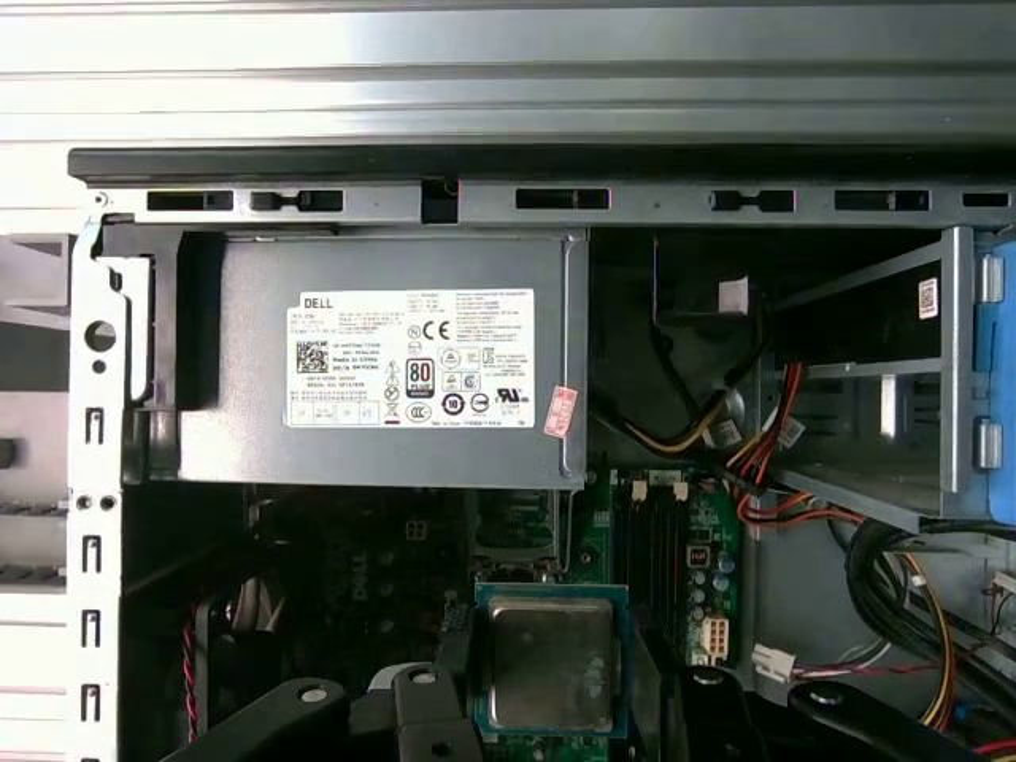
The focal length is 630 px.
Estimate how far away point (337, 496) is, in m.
0.335
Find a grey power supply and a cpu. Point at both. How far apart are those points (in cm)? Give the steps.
Grey power supply: at (383, 356), depth: about 19.5 cm
Cpu: at (548, 656), depth: about 15.2 cm
Offset across the image: about 8.9 cm
Depth offset = 19.5 - 15.2 = 4.3 cm
Distance = sqrt(offset across the image^2 + depth offset^2) = sqrt(8.9^2 + 4.3^2) = 9.9 cm
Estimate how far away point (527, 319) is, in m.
0.193
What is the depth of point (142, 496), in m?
0.198
